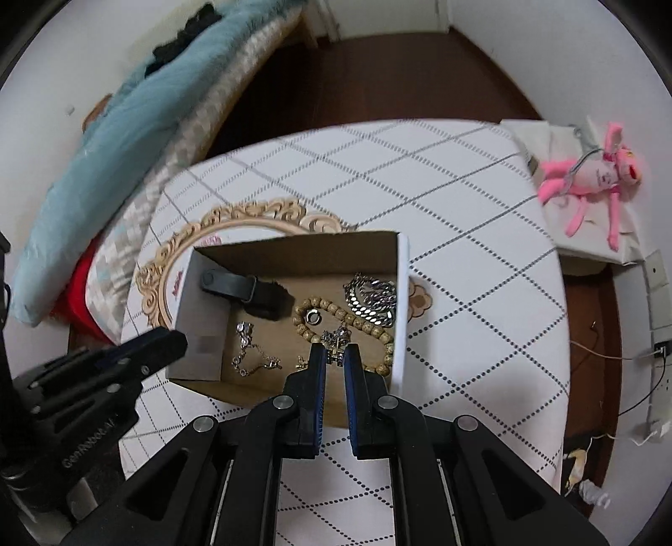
depth from camera for the open cardboard box at pixel (400, 269)
=> Around 14.7 cm
Estimate how far from the lens the spot at pixel (426, 108) is.
=> Around 85.1 cm
I'm wondering how far the open cardboard box at pixel (400, 269) is from the crystal pendant at pixel (244, 327).
=> Around 16.7 cm
how far away is the crystal pendant at pixel (244, 327) from the camera in this shot
=> Around 24.3 cm
Give the 3D distance separating the spot at pixel (426, 108) and the spot at pixel (260, 495).
=> Around 119.9 cm
